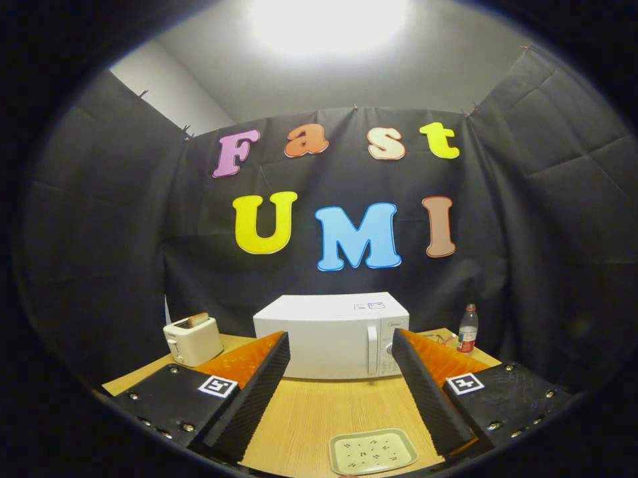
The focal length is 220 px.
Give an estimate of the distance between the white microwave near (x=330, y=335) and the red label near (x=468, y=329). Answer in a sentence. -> The estimated distance from the red label near (x=468, y=329) to the white microwave near (x=330, y=335) is 0.409 metres.
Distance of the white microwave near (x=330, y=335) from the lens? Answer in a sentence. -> The camera is separated from the white microwave near (x=330, y=335) by 0.483 metres.
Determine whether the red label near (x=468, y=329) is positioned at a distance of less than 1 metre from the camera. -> yep
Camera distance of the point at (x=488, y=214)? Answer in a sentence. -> The range from the camera to the point at (x=488, y=214) is 0.753 metres.
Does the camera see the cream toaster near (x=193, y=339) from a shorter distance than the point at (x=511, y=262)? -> yep
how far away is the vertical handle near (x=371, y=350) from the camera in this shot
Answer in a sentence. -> Measured from the camera, the vertical handle near (x=371, y=350) is 0.463 metres away.
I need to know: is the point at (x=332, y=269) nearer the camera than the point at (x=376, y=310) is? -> nope
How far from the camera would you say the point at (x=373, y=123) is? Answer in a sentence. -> The point at (x=373, y=123) is at a depth of 0.953 metres.
